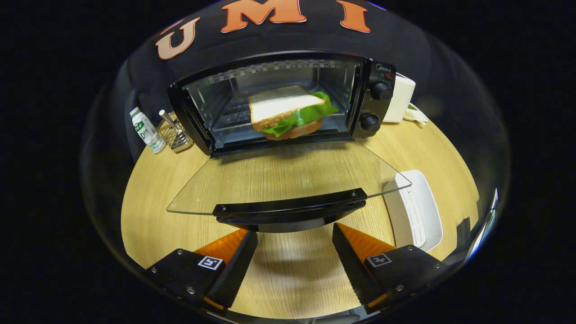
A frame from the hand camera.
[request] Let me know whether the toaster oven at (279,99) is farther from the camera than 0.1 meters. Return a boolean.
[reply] True
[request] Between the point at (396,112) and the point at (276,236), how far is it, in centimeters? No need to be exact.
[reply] 40 centimeters
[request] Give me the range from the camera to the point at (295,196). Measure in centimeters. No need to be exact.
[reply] Somewhere near 21 centimeters.
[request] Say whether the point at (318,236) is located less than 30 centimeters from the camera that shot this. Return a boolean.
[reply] True
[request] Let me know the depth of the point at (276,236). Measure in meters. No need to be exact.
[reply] I'd say 0.18 meters.
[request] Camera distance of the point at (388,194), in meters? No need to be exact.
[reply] I'd say 0.19 meters.
